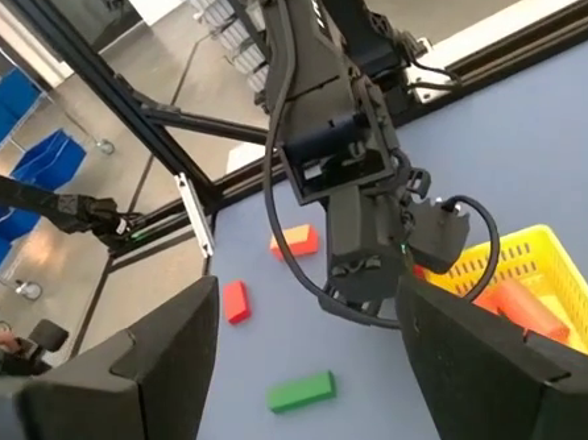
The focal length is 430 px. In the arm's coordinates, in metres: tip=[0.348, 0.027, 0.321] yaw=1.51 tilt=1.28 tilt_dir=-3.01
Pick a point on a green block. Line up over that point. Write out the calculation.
Green block: at (298, 393)
Where the gripper would land: below the picture
Gap right in the picture: about -0.169 m
Gap up in the picture: about 0.152 m
Picture right, in the arm's axes = (cos(yaw), sin(yaw)) = (cos(1.51), sin(1.51)) = (0.061, 0.998)
Picture up, in the arm's axes = (-sin(yaw), cos(yaw)) = (-0.998, 0.061)
Move = gap right * picture right + gap up * picture up = -0.169 * (0.061, 0.998) + 0.152 * (-0.998, 0.061) = (-0.162, -0.159) m
Target = tip + move = (0.348, 0.027) + (-0.162, -0.159) = (0.186, -0.132) m
Distance to move = sqrt((-0.162)^2 + (-0.159)^2) = 0.227 m
Already lined up (within 0.02 m)? 0.227 >= 0.02, so no
